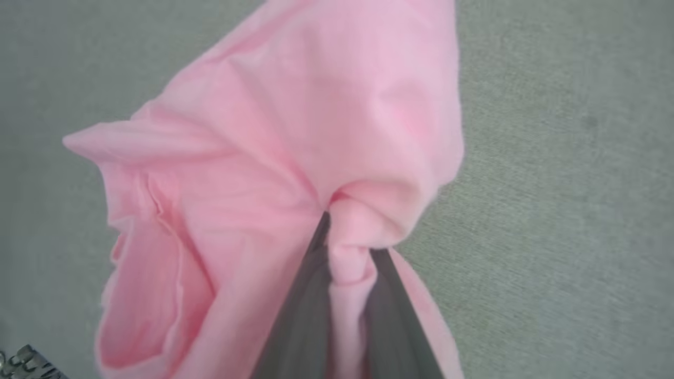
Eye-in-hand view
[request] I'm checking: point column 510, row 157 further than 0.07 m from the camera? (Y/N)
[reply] Y
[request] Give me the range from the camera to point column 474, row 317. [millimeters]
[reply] Around 139 mm.
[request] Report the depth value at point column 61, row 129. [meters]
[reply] Its depth is about 0.193 m.
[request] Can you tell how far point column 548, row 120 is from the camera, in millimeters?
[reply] 154 mm.
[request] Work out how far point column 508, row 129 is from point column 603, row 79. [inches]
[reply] They're about 2.9 in apart.
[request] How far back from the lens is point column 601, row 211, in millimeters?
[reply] Estimated at 141 mm.
